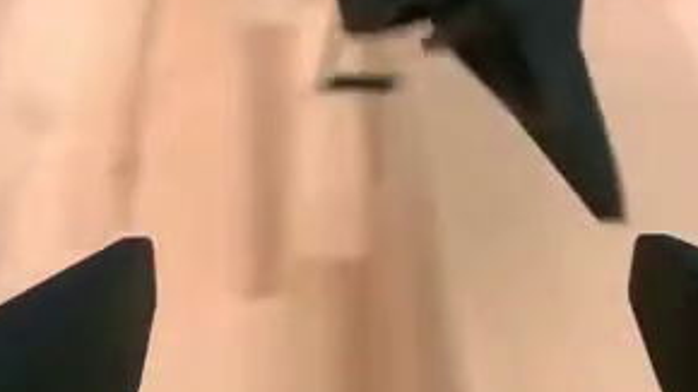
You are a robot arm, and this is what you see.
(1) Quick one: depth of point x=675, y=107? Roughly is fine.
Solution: 51 centimeters from the camera.
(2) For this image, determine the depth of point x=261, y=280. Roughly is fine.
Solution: Looks like 43 centimeters.
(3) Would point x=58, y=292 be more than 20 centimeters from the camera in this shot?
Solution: Nope.
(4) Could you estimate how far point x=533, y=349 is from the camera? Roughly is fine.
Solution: Approximately 44 centimeters.
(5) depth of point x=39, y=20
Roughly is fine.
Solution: It's about 50 centimeters away.
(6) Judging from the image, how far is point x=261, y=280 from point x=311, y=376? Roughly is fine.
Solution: That's roughly 6 centimeters.
